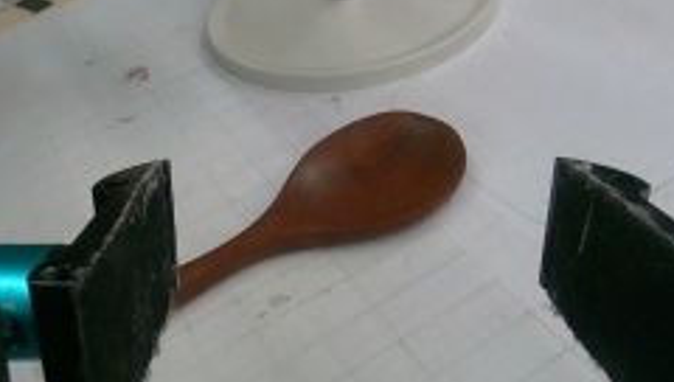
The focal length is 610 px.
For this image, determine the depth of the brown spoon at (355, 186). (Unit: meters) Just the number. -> 0.294
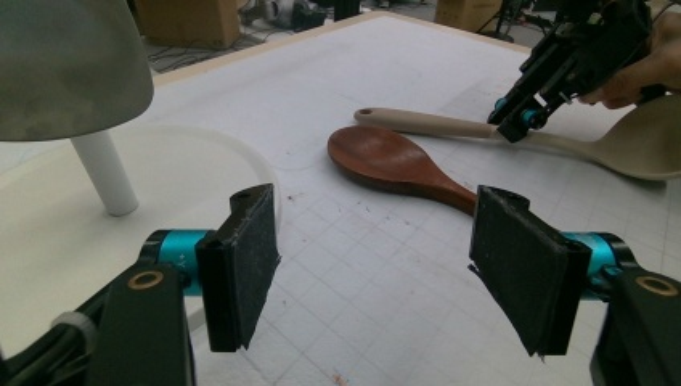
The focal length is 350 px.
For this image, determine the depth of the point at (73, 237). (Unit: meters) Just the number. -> 0.212
